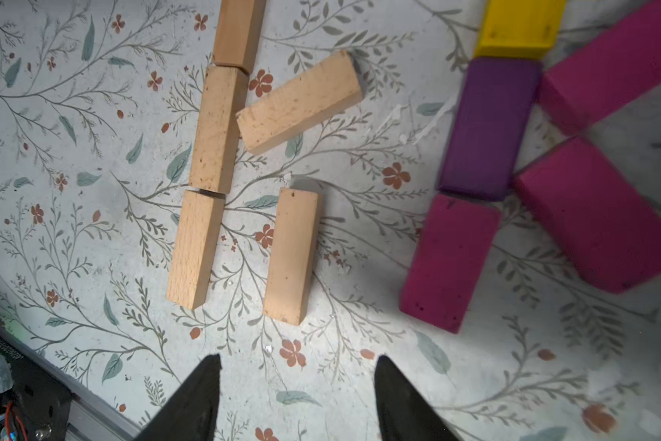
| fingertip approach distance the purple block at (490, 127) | 6.5 cm |
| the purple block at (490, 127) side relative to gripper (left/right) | right |
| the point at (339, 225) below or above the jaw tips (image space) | above |
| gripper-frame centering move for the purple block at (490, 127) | right: 8.9 cm / up: 7.2 cm |
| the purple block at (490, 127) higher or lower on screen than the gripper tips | higher |
